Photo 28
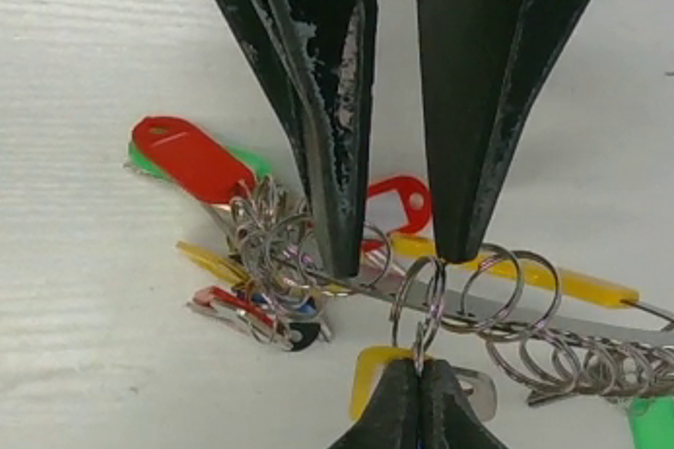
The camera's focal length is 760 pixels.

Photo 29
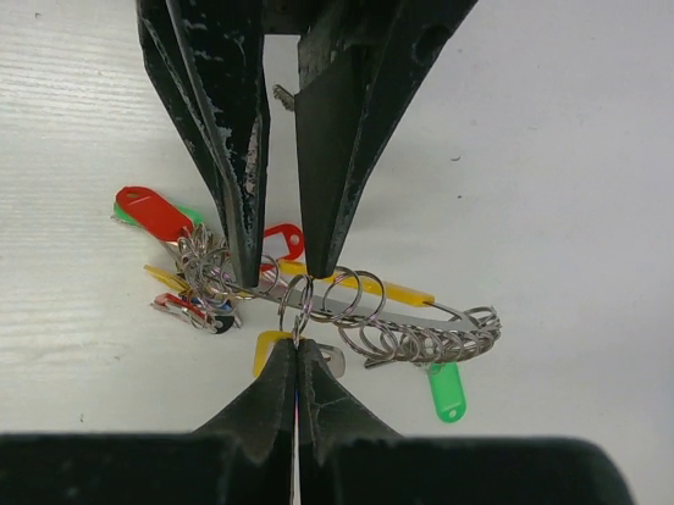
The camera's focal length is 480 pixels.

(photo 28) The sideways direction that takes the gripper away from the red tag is right.
